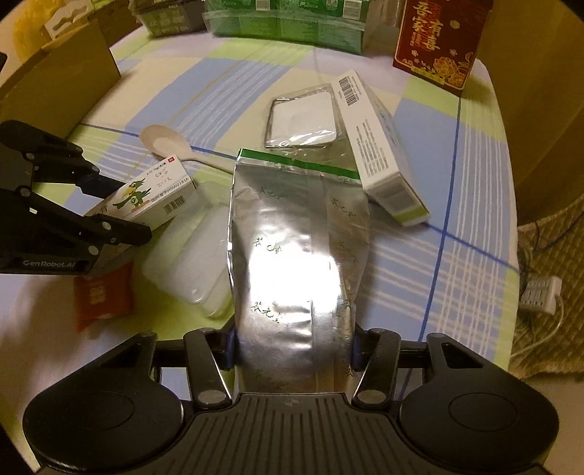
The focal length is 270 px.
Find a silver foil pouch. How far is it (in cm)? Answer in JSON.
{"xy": [295, 249], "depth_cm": 11.8}
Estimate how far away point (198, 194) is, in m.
0.222
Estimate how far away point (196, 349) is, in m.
0.079
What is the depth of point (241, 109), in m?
0.265
